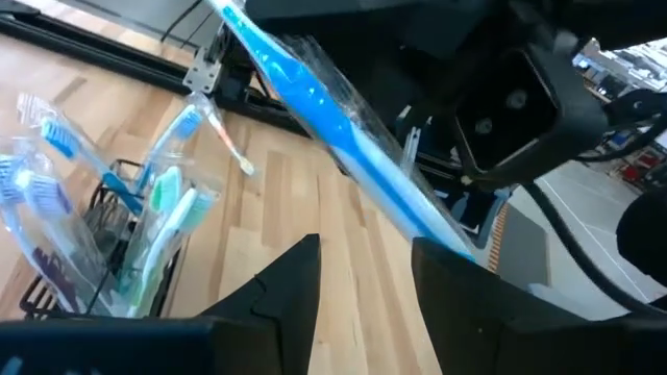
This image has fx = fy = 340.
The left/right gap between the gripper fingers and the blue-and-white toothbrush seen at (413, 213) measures 1.3 centimetres right.
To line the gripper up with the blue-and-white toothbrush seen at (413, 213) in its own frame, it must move 1.4 centimetres up.
